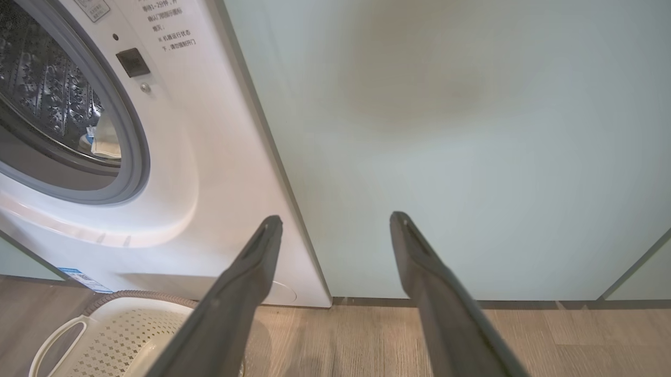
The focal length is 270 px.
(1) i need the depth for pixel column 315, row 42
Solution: 0.181 meters
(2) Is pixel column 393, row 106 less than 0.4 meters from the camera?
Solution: Yes
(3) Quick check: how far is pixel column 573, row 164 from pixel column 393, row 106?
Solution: 0.170 meters
